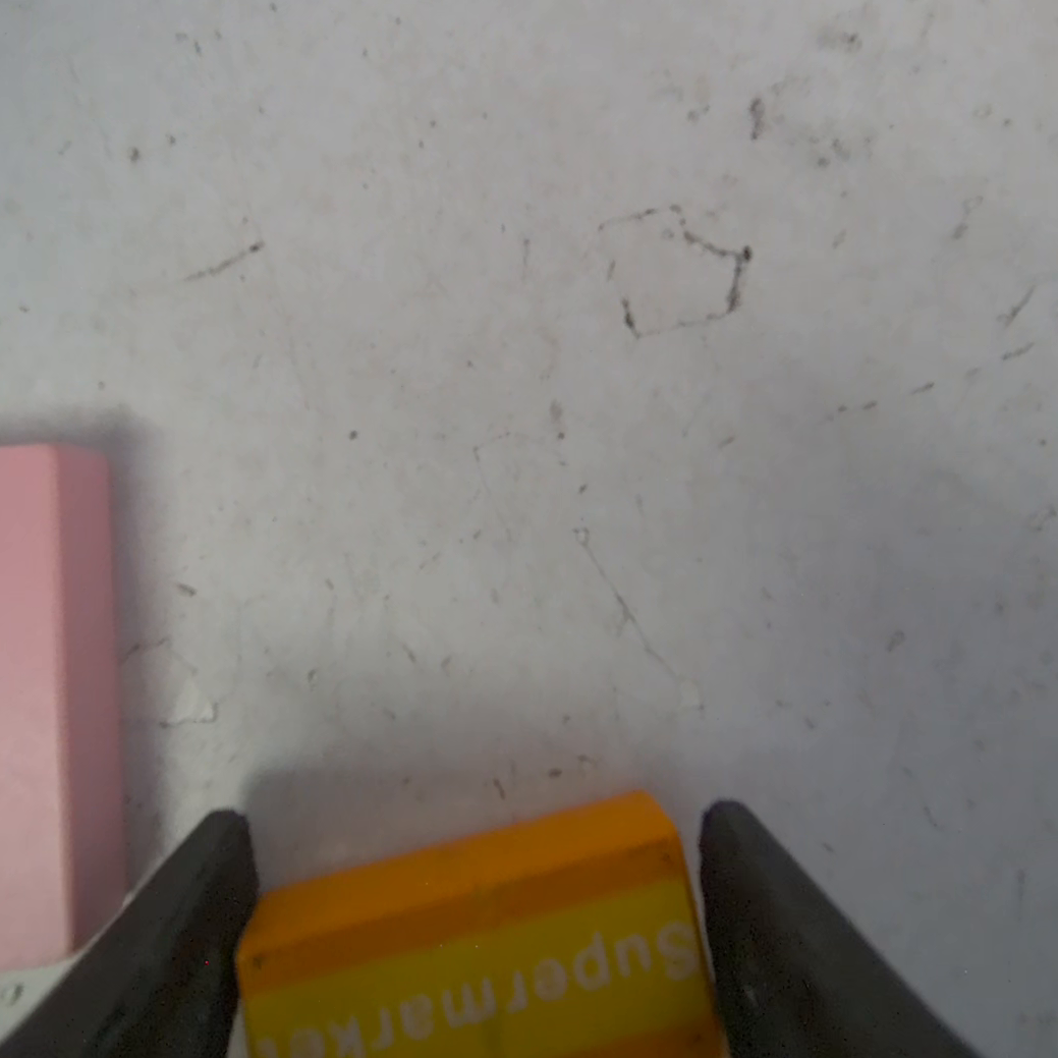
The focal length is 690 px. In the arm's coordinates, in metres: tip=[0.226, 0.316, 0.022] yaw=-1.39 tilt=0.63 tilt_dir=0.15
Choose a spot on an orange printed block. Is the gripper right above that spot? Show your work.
Orange printed block: at (498, 954)
Spot straight below the gripper: (462, 841)
Gap right in the picture ≈ 0.004 m
Gap up in the picture ≈ -0.009 m
Picture right, in the arm's axes = (cos(yaw), sin(yaw)) = (cos(-1.39), sin(-1.39)) = (0.180, -0.984)
Picture up, in the arm's axes = (-sin(yaw), cos(yaw)) = (0.984, 0.180)
Move = gap right × picture right + gap up × picture up = 0.004 × (0.180, -0.984) + (-0.009) × (0.984, 0.180) = (-0.008, -0.006) m
Goal = tip + move = (0.226, 0.316) + (-0.008, -0.006) = (0.218, 0.310) m
Length of the move = √((-0.008)² + (-0.006)²) = 0.010 m
Lined up (within 0.02 m)? 0.010 < 0.02, so yes
